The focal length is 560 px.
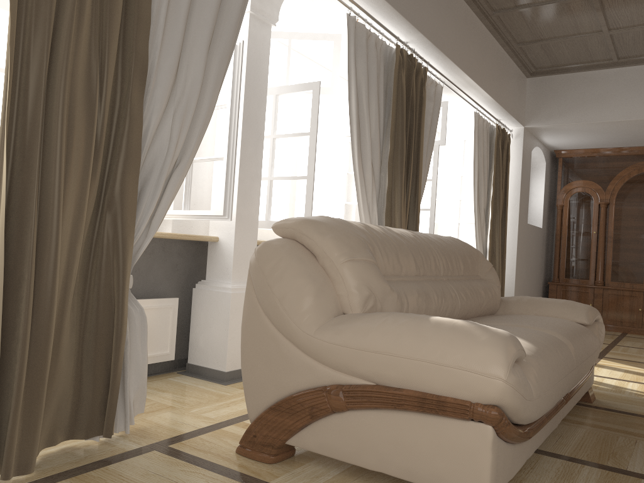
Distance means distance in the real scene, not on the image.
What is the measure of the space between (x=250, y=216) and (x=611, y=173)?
5628mm

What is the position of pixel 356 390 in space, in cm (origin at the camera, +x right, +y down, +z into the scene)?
(11, 47, 176)

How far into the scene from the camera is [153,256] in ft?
10.3

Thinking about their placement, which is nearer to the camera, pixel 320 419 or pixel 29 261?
pixel 29 261

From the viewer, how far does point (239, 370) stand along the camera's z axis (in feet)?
10.3

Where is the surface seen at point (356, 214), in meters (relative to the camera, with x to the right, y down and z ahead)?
(0.31, -0.25, 5.02)

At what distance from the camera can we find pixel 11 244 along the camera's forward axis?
1.71m

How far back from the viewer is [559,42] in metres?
5.34

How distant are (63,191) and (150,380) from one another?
152 cm

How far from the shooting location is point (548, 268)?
7.71 m

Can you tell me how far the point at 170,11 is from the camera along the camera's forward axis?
224 cm

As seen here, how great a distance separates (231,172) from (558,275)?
5874 millimetres

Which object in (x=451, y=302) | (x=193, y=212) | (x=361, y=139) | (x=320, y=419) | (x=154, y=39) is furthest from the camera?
(x=361, y=139)

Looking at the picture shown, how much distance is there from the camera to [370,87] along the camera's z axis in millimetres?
3670

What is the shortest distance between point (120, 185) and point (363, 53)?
2.06 meters

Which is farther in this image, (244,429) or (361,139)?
(361,139)

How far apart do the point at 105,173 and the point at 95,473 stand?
1032 mm

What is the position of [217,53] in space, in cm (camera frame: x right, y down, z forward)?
(-46, -83, 247)

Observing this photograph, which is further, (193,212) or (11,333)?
(193,212)

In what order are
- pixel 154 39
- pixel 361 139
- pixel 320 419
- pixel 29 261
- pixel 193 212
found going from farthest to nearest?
pixel 361 139, pixel 193 212, pixel 154 39, pixel 320 419, pixel 29 261

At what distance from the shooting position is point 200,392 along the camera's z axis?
283cm

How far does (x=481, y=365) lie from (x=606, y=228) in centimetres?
642

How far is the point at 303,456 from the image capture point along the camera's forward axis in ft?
6.69
